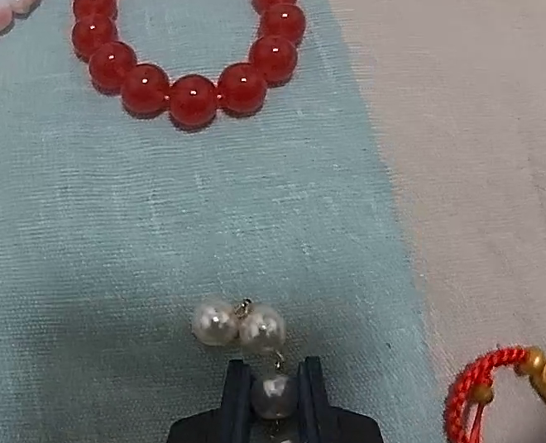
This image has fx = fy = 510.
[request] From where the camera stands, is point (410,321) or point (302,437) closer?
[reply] point (302,437)
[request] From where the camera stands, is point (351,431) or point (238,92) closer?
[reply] point (351,431)
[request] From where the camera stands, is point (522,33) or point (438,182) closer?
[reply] point (438,182)
